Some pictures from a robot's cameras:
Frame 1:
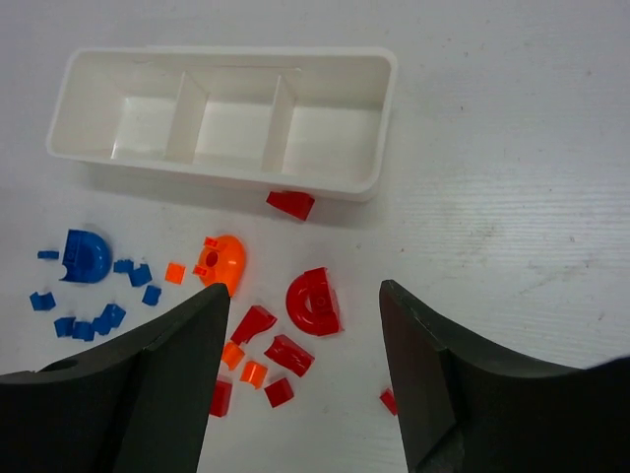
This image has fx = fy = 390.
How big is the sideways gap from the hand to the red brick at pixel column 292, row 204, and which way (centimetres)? 1.4 cm left
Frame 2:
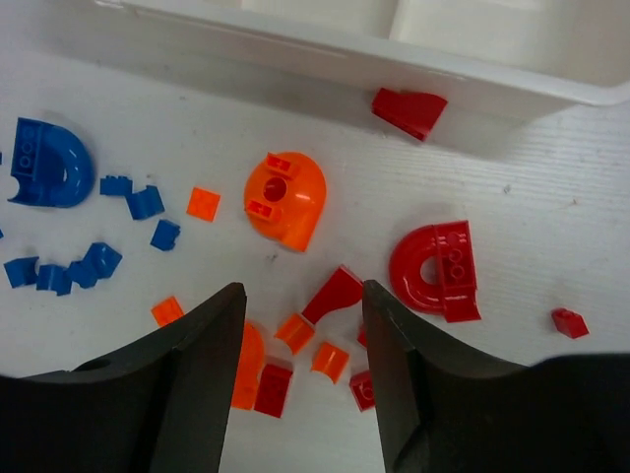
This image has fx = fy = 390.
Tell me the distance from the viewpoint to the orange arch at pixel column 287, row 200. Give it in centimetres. approx. 19.4 cm
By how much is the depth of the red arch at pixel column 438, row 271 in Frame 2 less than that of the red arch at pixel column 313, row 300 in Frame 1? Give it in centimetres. 9.6 cm
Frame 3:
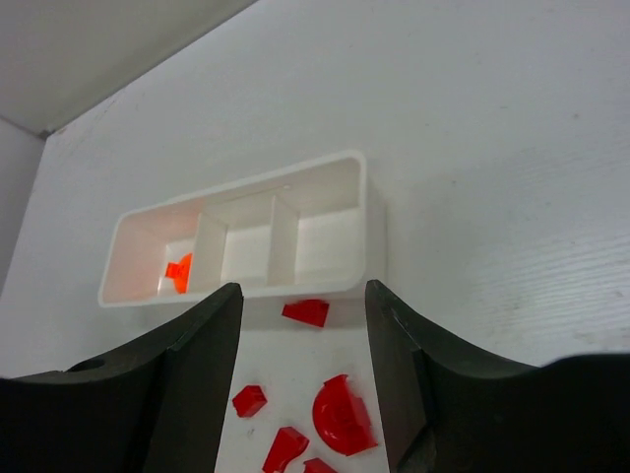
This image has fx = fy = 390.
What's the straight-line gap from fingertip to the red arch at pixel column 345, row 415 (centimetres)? approx. 14.3 cm
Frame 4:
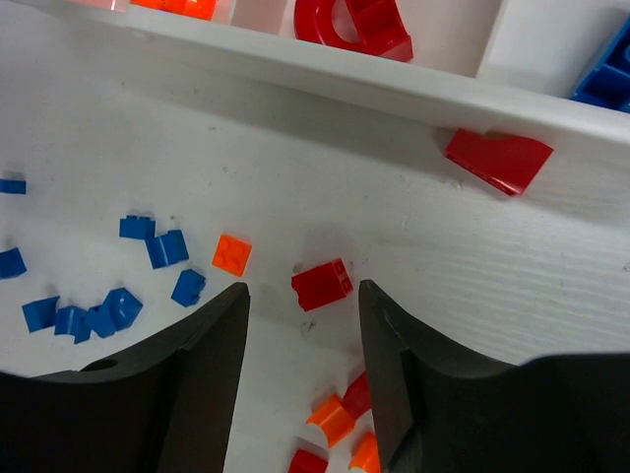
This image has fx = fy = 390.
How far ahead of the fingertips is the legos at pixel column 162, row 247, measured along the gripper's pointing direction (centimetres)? approx. 3.9 cm
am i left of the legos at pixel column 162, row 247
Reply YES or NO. NO
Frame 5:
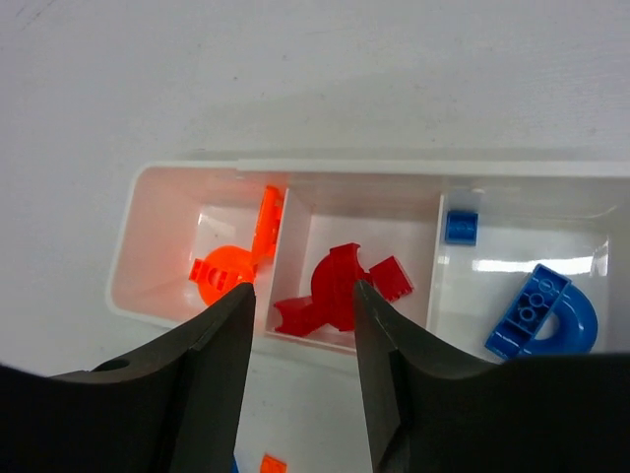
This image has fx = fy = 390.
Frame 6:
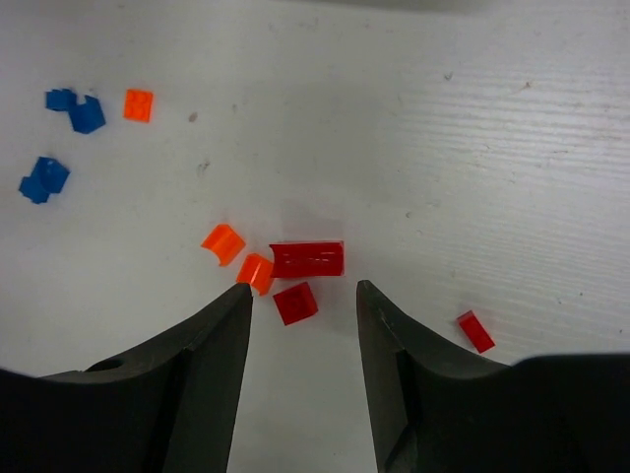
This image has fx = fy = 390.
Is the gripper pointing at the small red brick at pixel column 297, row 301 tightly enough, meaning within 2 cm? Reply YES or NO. NO
